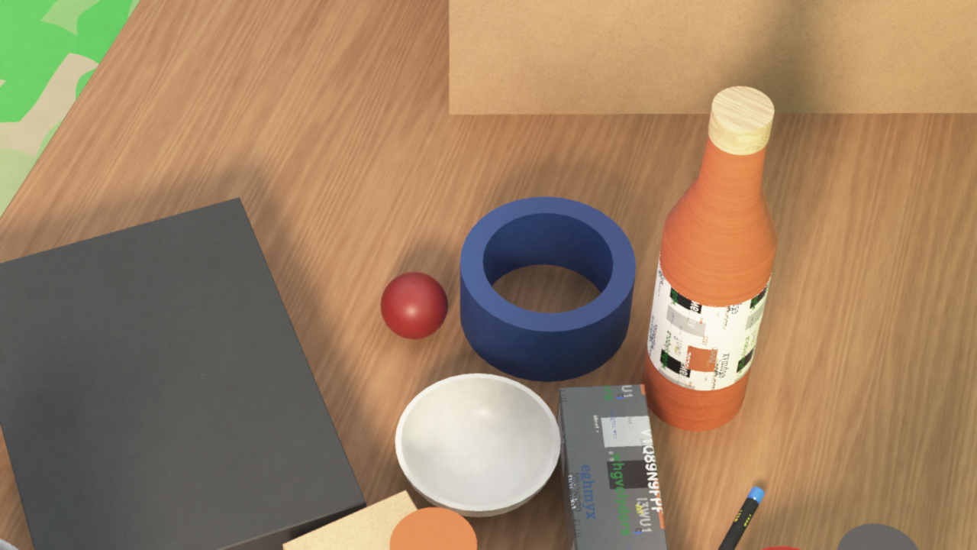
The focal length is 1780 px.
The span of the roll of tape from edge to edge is 10.0 cm.
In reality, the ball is 3.9 cm wide.
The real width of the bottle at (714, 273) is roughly 5.8 cm.
